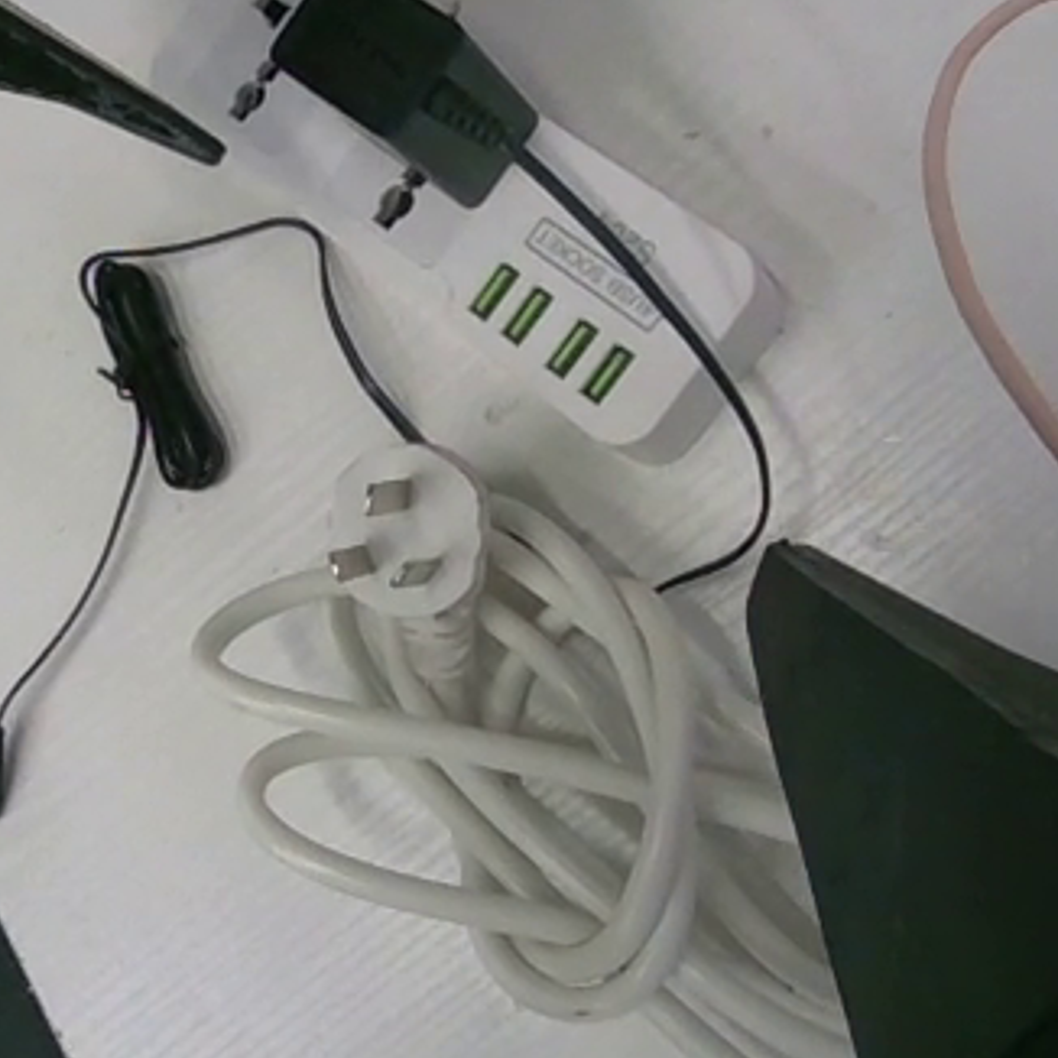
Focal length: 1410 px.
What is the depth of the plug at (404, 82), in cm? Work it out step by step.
Physical span ≈ 2.6 cm
Endpoints: (367, 133), (453, 19)
Span in the image = √((453 - 367)² + (133 - 19)²) = 143 px
Distance from the camera = focal length · physical span / span in the image = 1410 · 2.6 / 143 = 25.6 cm
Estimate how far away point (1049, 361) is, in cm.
27.6
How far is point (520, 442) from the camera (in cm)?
32.2
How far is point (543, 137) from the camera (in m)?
0.297
